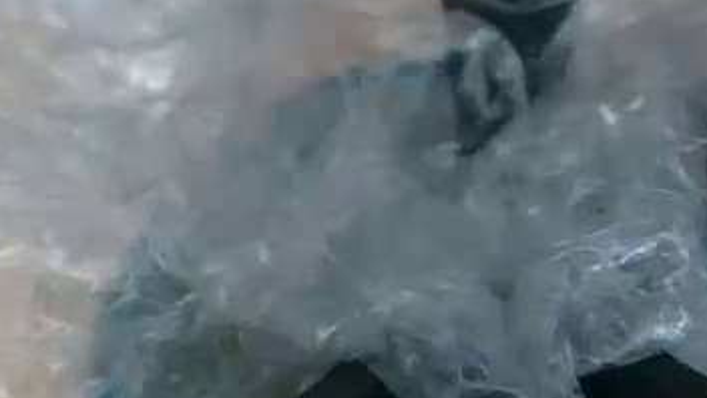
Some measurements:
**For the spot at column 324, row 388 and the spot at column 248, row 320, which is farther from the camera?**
the spot at column 248, row 320

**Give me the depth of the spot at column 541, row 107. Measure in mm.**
75 millimeters

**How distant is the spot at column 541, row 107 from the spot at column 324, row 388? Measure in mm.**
40 millimeters

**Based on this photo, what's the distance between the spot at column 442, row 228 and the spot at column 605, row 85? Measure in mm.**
27 millimeters

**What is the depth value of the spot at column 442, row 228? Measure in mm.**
78 millimeters

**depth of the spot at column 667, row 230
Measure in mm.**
77 millimeters

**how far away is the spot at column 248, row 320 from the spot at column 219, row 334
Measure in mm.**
5 millimeters

